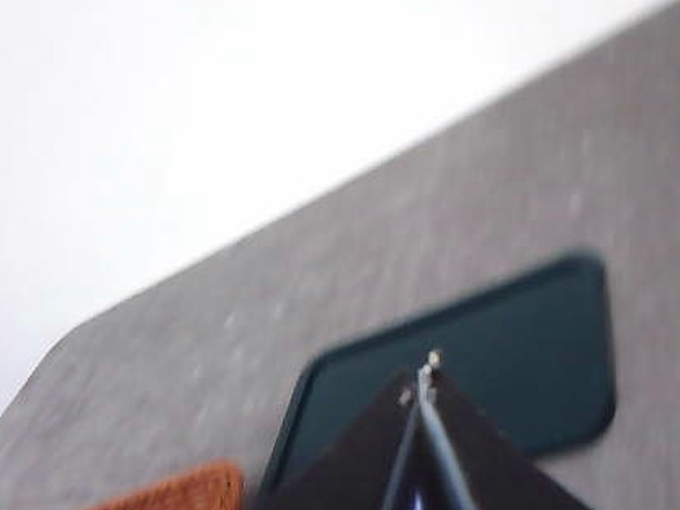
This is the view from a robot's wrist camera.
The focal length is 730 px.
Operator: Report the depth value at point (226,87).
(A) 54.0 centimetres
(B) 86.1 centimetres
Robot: (B) 86.1 centimetres
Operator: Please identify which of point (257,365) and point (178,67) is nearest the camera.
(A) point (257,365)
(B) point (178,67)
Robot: (A) point (257,365)
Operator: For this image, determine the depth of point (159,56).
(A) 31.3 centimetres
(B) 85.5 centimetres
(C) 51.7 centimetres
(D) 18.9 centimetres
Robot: (B) 85.5 centimetres
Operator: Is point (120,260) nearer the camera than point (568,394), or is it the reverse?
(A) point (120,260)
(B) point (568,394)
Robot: (B) point (568,394)
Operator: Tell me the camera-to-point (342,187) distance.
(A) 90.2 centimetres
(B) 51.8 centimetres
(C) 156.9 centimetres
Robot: (A) 90.2 centimetres
